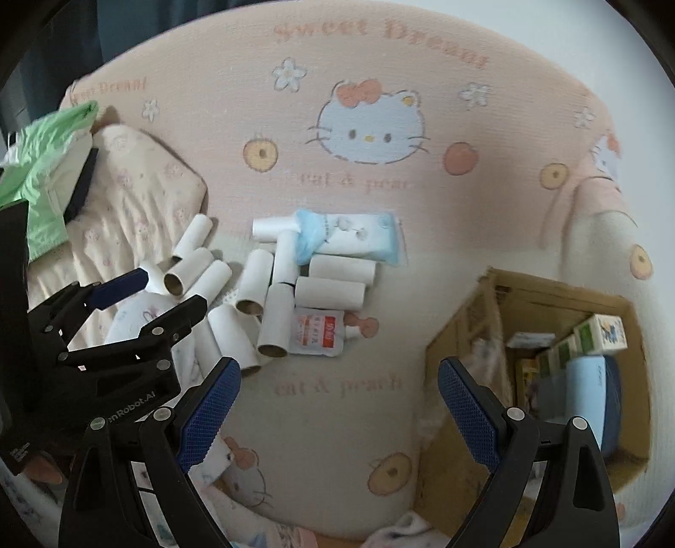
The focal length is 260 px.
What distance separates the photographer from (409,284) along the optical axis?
0.45 m

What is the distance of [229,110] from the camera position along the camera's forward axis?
0.36 meters

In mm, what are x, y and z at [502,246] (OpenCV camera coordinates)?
(351, -63, 476)

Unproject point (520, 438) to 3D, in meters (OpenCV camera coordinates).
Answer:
(0.054, 0.047, 0.050)

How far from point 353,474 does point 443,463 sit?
0.14 metres

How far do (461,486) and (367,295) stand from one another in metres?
0.32

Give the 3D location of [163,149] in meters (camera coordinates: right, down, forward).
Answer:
(-0.342, -0.251, 0.390)

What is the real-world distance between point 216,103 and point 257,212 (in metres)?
0.23

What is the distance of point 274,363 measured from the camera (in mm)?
356

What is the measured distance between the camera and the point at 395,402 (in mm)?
339

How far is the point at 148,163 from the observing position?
37.7 cm

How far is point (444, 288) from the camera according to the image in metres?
0.45

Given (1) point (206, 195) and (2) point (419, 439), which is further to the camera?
(1) point (206, 195)

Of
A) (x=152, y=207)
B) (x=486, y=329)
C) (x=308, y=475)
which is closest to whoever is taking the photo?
(x=486, y=329)

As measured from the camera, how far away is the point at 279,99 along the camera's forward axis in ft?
1.15

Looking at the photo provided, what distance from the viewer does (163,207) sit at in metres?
0.40

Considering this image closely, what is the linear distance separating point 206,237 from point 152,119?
292 mm

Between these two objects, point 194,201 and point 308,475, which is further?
point 194,201

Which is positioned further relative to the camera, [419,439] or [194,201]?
[194,201]

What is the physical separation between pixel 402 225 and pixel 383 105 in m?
0.23

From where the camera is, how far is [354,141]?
392 millimetres

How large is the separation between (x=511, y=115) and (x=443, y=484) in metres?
0.55

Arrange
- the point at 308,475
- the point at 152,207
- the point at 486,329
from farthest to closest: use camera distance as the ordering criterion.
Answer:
1. the point at 152,207
2. the point at 308,475
3. the point at 486,329
